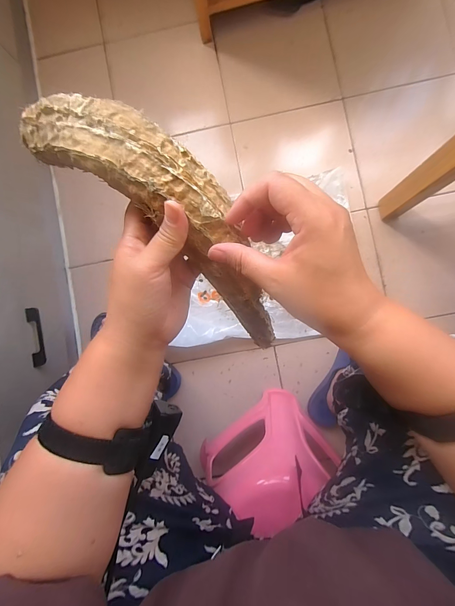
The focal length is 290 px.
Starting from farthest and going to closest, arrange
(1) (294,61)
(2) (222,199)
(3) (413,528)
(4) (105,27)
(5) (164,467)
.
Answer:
(4) (105,27)
(1) (294,61)
(5) (164,467)
(3) (413,528)
(2) (222,199)

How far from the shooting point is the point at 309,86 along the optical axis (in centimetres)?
79.2

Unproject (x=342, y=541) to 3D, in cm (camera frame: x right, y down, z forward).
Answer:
(10.5, 21.4, 26.8)

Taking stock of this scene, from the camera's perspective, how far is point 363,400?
0.847ft

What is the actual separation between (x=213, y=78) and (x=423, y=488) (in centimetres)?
101.9

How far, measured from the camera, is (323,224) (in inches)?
7.19

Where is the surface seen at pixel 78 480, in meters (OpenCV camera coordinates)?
(-0.113, 0.134, 0.231)

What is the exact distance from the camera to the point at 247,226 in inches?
9.22

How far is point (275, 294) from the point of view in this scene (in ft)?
0.678

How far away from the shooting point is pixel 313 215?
0.602 feet

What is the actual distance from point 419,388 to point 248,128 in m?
0.831

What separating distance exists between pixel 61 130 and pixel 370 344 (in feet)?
0.908

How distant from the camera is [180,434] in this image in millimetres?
778

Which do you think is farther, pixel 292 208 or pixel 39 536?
pixel 39 536

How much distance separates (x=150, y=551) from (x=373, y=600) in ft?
0.736

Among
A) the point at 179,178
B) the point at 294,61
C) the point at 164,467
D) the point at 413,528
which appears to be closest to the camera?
the point at 179,178

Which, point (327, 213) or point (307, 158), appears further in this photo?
point (307, 158)

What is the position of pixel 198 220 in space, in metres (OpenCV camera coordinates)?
(-0.021, -0.064, 0.223)

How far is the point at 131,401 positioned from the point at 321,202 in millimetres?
213

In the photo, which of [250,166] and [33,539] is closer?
[33,539]

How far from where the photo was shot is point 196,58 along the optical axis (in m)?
0.842

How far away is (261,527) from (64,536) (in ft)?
1.110

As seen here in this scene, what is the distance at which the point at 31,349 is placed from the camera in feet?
1.898
